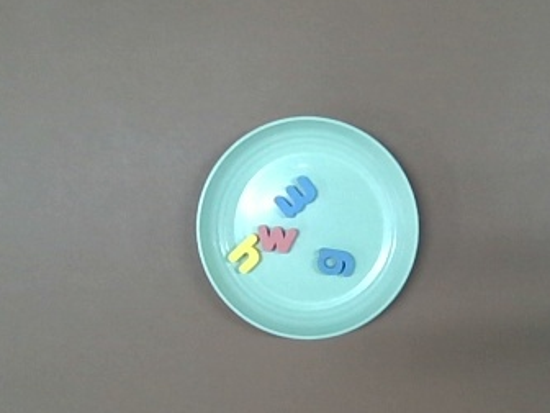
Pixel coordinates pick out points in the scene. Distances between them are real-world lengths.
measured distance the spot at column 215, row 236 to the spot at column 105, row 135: 14 cm
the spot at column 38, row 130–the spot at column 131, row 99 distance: 9 cm
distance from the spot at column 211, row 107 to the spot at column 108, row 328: 23 cm
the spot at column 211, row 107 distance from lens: 60 cm
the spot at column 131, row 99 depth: 61 cm
